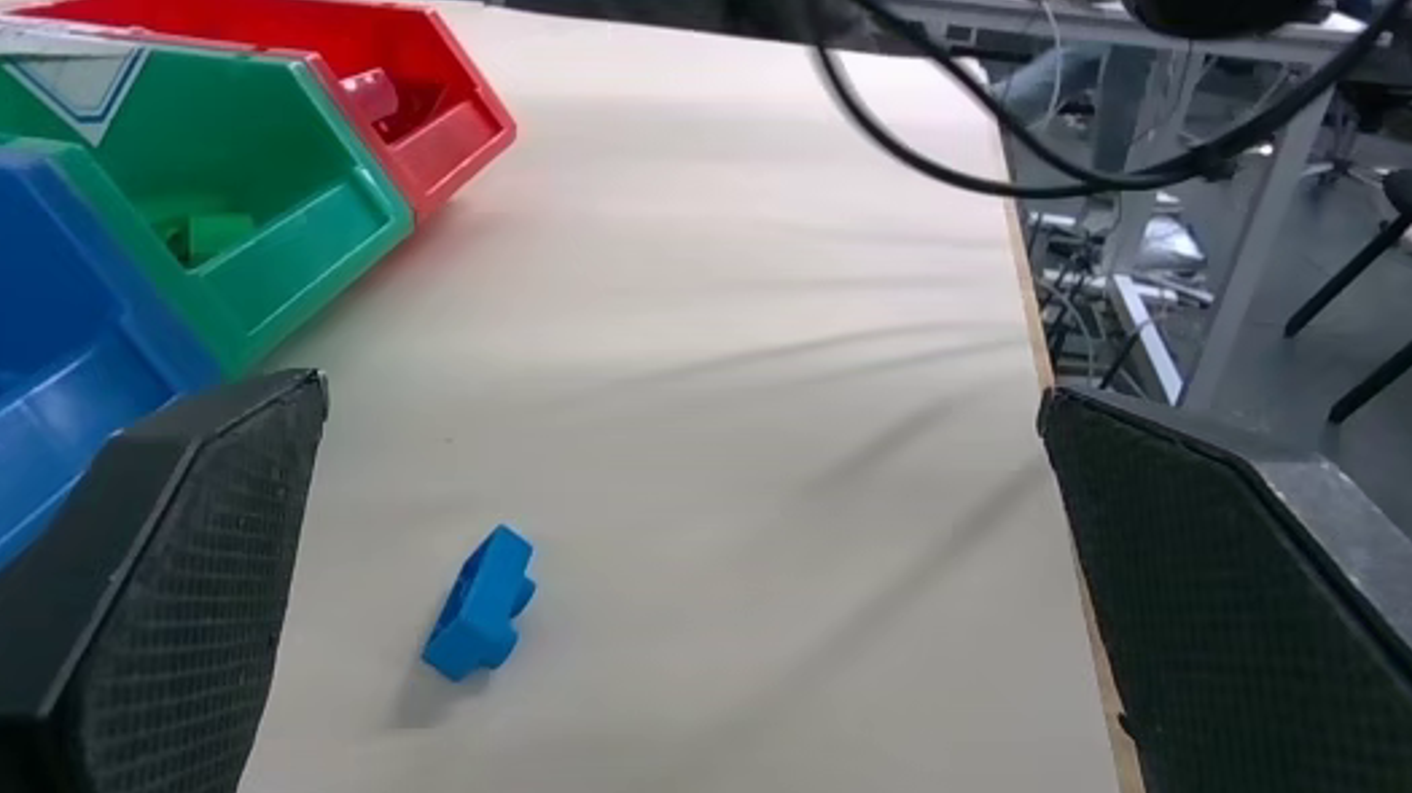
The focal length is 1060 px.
The loose blue block measures 1.5 centimeters across.
The loose blue block is at a depth of 21.7 centimeters.
At full length, the loose blue block measures close to 3.6 centimeters.
